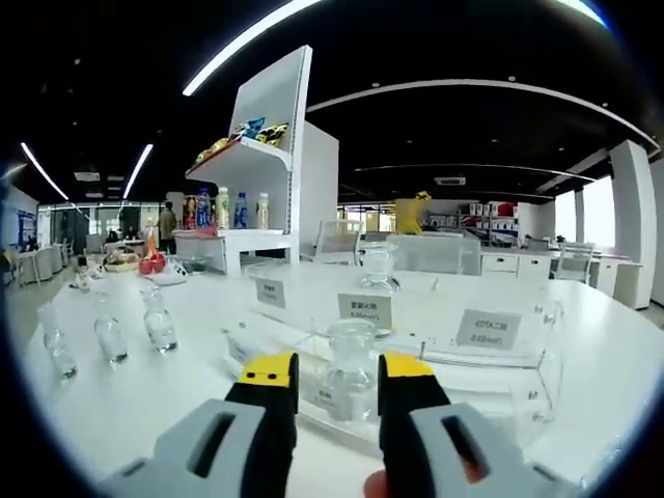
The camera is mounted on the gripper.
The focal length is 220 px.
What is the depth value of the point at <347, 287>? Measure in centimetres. 66.2
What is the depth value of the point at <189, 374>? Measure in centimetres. 18.8
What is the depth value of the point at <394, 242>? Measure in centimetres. 99.3
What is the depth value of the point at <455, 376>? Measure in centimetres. 20.3
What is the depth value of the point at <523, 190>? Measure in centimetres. 434.7
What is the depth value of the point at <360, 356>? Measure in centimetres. 16.0
